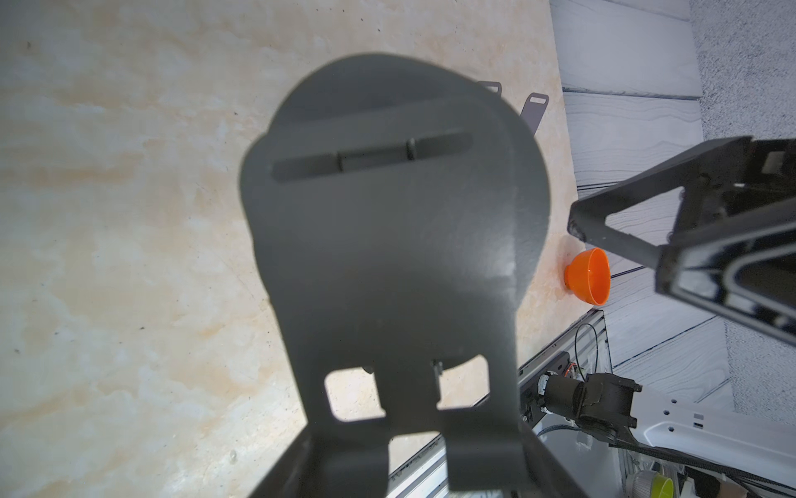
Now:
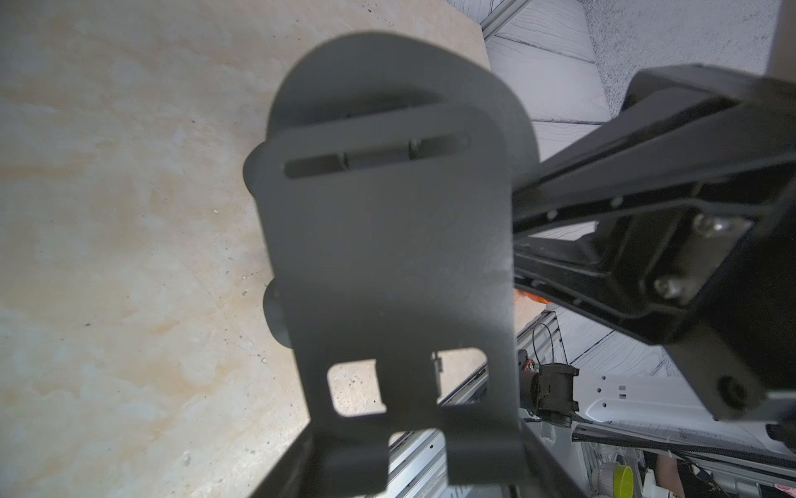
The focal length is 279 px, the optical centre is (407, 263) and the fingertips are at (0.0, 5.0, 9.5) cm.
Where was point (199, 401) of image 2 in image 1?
[243, 401]
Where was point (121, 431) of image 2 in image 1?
[175, 429]
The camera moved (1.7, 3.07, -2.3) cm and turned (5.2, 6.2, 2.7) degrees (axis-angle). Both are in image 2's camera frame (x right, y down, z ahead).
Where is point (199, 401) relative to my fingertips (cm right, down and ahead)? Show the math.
Same point in image 1: (243, 401)
Lens distortion: small
With the camera's turn undone = (243, 401) rotated by (-5.2, -6.2, -2.7) degrees = (197, 456)
Shift in y = 456 - 401 = 55 px
Pixels from centre = 456 - 263 = 193 px
Depth = (focal length * move down - pixels from centre * move ahead) / shift = (279 * 3.07 - 193 * (-2.3)) / 55 = (856.53 - (-443.9)) / 55 = 1300.43 / 55 = 23.6 cm
Right of the camera ~ -17.7 cm
Down from the camera ~ 10.9 cm
Offset = (right, down, depth) - fingertips = (-17.7, 10.9, 23.6) - (0.0, 5.0, 9.5) = (-17.7, 5.9, 14.1) cm
If I closed now, would that point be between the fingertips? no
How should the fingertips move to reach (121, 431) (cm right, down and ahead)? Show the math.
Same point in image 1: (175, 429)
Lens distortion: small
With the camera's turn undone = (175, 429) rotated by (-5.2, -6.2, -2.7) degrees = (110, 500)
Shift in y = 500 - 431 = 69 px
Pixels from centre = 500 - 263 = 237 px
Depth = (focal length * move down - pixels from centre * move ahead) / shift = (279 * 3.07 - 237 * (-2.3)) / 69 = (856.53 - (-545.1)) / 69 = 1401.63 / 69 = 20.3 cm
Right of the camera ~ -21.0 cm
Down from the camera ~ 11.4 cm
Offset = (right, down, depth) - fingertips = (-21.0, 11.4, 20.3) - (0.0, 5.0, 9.5) = (-21.0, 6.4, 10.8) cm
If I closed now, would that point be between the fingertips? no
